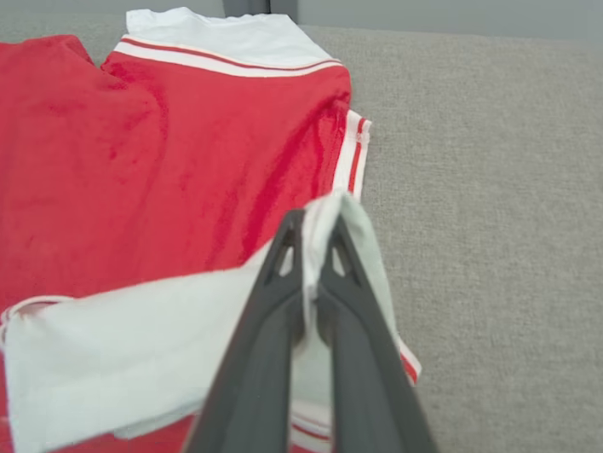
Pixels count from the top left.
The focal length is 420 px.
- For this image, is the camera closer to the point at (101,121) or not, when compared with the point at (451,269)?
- no
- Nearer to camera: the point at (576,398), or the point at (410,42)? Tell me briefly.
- The nearer one is the point at (576,398).
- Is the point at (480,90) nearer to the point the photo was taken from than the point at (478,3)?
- yes
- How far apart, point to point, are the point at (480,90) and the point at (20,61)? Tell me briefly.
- About 319 mm apart.
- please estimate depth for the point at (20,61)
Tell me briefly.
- 281 mm from the camera.
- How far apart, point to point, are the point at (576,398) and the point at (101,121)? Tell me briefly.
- The distance is about 300 mm.
